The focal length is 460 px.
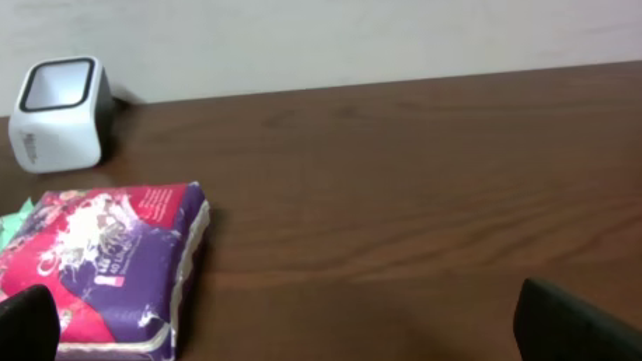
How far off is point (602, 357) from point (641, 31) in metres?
0.700

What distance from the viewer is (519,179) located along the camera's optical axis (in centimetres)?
42.0

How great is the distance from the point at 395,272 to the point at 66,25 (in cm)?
49.2

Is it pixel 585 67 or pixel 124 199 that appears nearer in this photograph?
pixel 124 199

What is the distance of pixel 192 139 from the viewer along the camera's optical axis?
507 mm

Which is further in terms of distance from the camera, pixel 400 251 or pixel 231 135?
pixel 231 135

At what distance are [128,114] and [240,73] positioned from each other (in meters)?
0.156

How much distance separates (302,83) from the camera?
0.609 m

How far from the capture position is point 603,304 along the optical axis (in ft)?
0.995

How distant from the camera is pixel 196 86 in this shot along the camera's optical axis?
1.948 feet

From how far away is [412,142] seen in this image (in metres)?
0.482

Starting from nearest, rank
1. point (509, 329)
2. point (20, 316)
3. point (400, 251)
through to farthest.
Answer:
point (20, 316) → point (509, 329) → point (400, 251)

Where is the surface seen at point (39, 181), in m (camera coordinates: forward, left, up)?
(0.445, 0.291, -0.001)

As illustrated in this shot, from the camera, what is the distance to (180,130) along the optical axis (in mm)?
525

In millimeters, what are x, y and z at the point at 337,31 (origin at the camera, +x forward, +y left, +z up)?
(575, -20, 190)

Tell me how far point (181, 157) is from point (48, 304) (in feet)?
1.309

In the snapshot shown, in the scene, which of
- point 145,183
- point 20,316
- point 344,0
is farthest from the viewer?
point 344,0

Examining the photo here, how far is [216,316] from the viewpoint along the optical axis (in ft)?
0.984

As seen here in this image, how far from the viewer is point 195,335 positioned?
11.36 inches

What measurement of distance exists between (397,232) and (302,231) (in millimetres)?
75

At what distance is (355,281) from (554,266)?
0.452 ft

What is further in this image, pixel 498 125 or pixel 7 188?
pixel 498 125

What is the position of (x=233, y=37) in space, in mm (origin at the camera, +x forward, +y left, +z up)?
(564, 112, 183)
